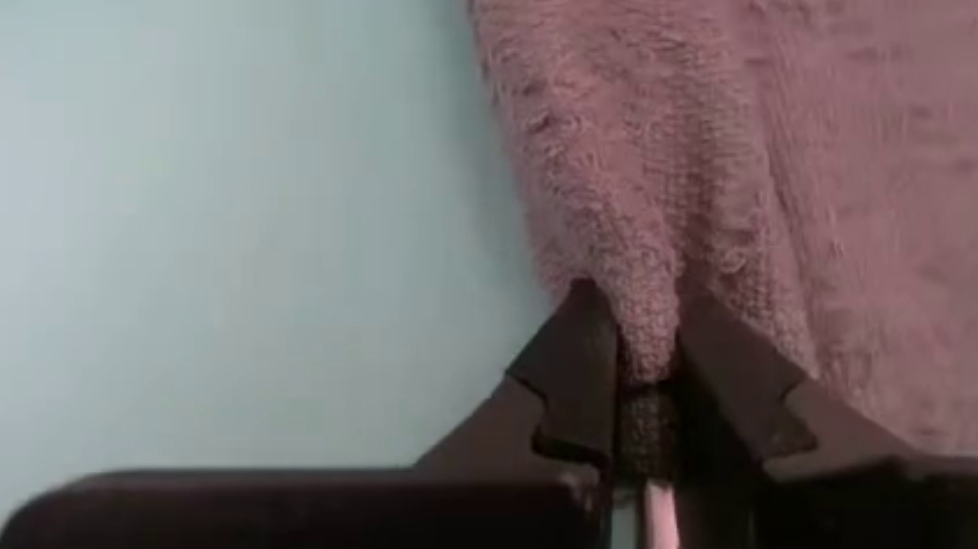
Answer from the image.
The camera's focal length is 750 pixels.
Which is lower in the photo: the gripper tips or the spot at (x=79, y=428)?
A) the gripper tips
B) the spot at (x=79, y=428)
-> B
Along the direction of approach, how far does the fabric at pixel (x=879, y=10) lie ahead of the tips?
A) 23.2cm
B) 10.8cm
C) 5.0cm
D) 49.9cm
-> C
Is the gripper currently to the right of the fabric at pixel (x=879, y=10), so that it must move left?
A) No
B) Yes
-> A
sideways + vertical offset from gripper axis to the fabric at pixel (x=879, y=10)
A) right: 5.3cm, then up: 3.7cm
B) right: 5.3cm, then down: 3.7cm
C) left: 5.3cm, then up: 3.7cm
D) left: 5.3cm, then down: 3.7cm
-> A
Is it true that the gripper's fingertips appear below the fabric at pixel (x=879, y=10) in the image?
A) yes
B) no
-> A
